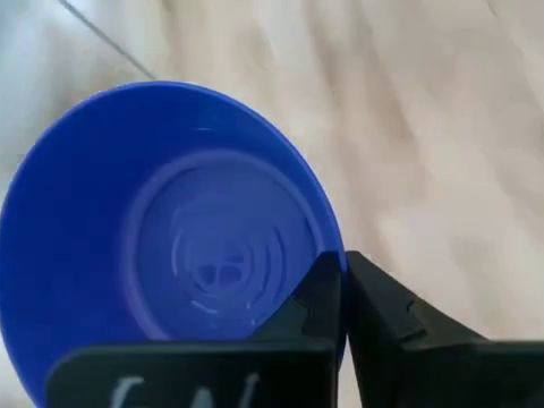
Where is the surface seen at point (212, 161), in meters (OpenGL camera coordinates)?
(-0.022, 0.016, -0.143)

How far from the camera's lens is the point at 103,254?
0.492 ft

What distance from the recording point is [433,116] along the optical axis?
0.884 ft

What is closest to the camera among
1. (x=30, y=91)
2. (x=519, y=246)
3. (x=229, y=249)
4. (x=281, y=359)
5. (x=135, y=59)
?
(x=281, y=359)

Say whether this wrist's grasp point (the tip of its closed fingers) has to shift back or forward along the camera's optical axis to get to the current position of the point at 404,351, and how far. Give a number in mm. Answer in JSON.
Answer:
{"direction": "back", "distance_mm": 54}

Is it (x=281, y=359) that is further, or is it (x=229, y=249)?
(x=229, y=249)

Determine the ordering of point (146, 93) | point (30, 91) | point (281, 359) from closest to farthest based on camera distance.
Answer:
point (281, 359) → point (146, 93) → point (30, 91)

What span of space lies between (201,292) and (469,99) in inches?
9.46

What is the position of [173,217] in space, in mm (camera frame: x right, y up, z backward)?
(-39, -5, -151)

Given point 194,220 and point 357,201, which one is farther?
point 357,201

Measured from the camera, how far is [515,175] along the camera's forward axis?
0.240 m

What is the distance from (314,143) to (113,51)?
0.249 metres

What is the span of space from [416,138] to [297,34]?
0.147m

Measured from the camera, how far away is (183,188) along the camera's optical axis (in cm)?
14.9

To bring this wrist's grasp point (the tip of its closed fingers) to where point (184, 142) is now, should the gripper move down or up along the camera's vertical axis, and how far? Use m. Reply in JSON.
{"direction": "up", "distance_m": 0.042}

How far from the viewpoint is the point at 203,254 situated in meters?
0.148

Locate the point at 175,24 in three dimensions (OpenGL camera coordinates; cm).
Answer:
(-9.6, 18.1, -38.1)

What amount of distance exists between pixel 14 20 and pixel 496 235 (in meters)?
0.564

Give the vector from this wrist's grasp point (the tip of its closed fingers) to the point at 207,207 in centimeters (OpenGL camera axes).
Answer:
(-4.6, 1.8, -3.9)

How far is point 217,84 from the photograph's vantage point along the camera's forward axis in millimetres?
345

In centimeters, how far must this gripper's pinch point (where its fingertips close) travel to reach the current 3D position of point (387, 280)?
2.7

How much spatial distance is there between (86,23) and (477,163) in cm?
42.7

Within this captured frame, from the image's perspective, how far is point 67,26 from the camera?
43.4 centimetres

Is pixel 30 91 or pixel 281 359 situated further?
pixel 30 91

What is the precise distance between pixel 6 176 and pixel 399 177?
1.290 ft

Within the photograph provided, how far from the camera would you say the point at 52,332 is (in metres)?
0.132

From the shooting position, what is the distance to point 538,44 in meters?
0.255
